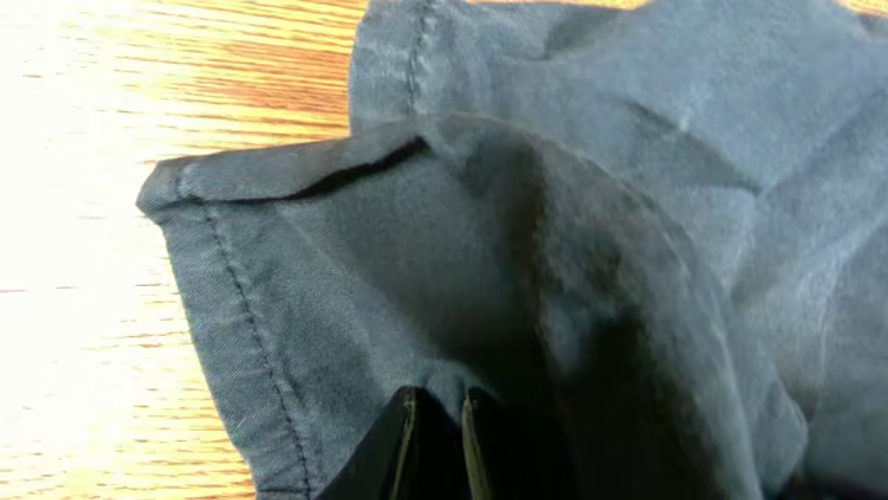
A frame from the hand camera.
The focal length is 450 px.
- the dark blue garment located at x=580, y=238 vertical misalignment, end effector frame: Up by 2.8 centimetres
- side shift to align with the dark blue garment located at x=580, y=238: Right by 3.3 centimetres
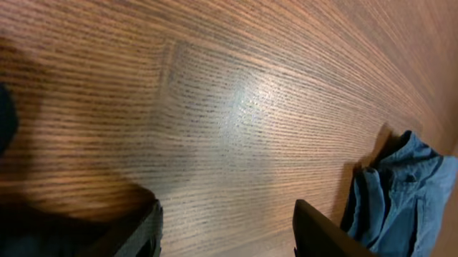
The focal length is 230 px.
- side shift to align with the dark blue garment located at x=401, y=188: Right by 17.8 centimetres
